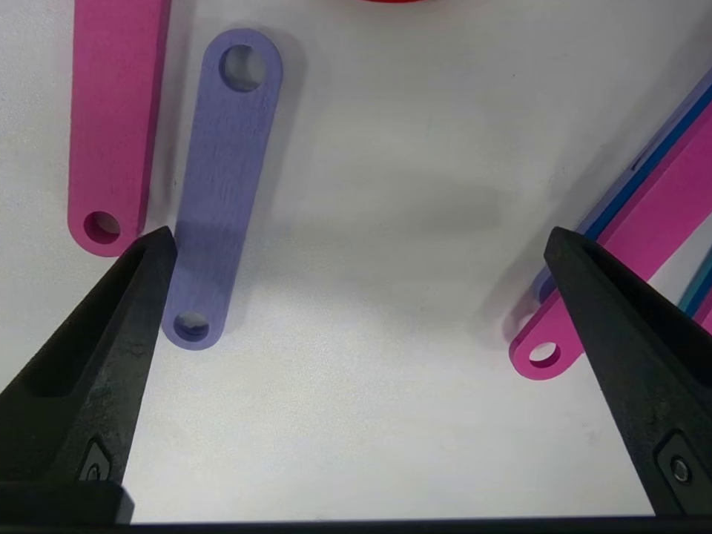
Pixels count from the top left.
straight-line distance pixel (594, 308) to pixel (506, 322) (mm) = 53
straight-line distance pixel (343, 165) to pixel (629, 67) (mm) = 75
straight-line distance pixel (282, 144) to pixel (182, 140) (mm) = 25
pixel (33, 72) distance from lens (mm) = 107
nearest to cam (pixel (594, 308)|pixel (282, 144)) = pixel (594, 308)
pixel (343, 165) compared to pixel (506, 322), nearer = pixel (343, 165)
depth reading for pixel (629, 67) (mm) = 121
